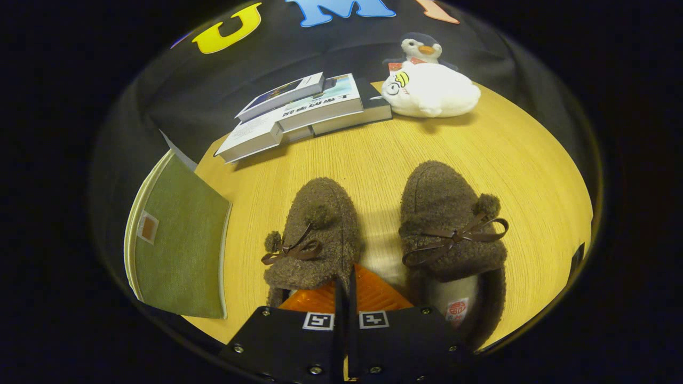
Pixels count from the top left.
Seen from the camera, the white plush toy seen at 432,90 lies at a depth of 20.8 cm.
From the look of it, point 378,139 is 27.2 cm from the camera.
The distance between the camera and point 286,137 comes out to 32.0 cm.
